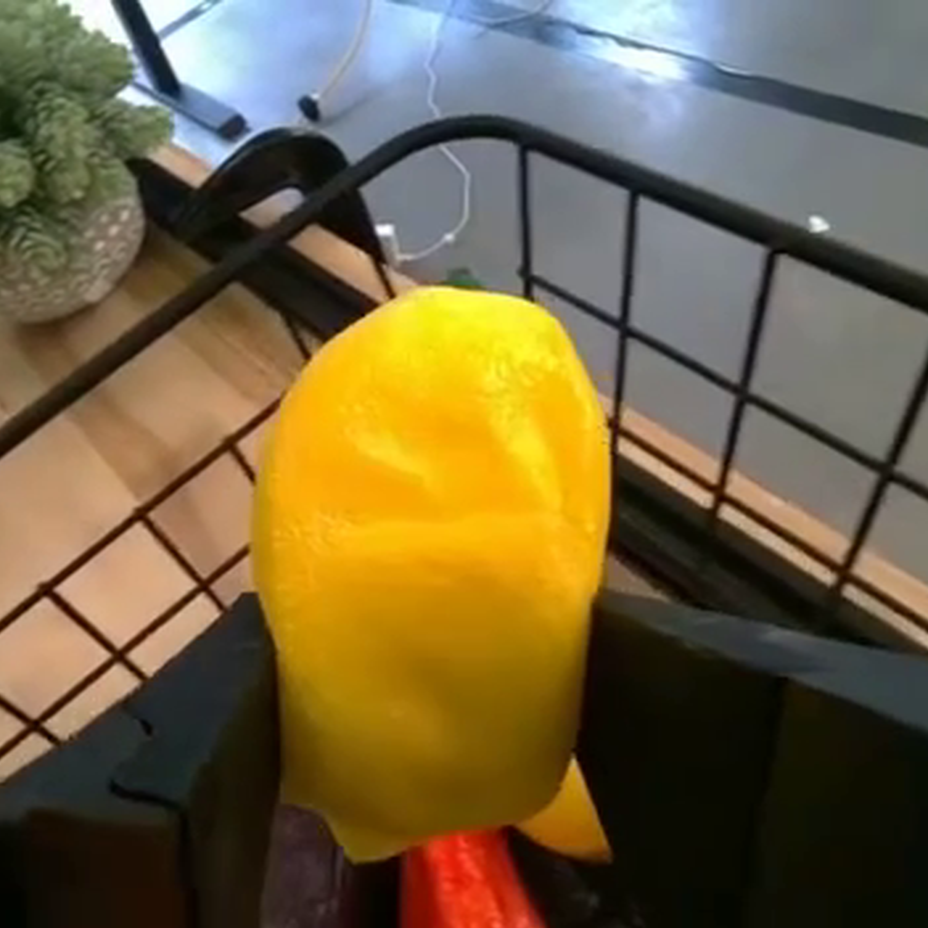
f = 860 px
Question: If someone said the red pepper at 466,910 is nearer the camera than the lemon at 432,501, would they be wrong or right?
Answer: wrong

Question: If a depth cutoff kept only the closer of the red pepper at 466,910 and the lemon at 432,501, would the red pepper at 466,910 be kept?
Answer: no

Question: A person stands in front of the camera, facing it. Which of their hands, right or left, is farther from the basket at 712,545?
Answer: right

